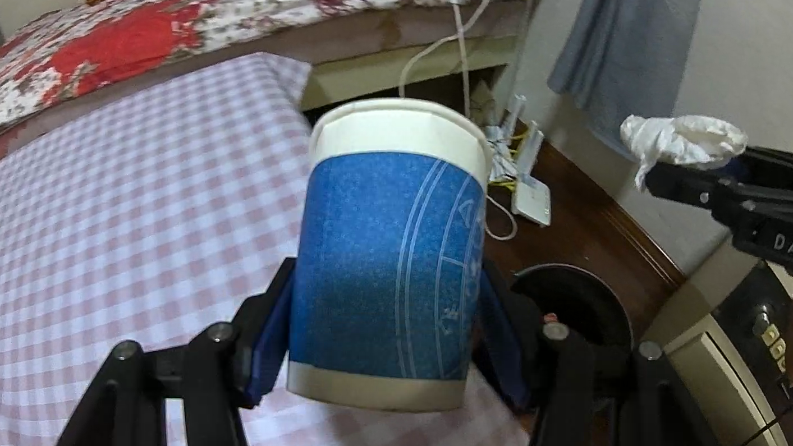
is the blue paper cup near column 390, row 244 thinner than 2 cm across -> No.
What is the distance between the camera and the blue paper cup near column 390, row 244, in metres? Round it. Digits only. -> 0.08
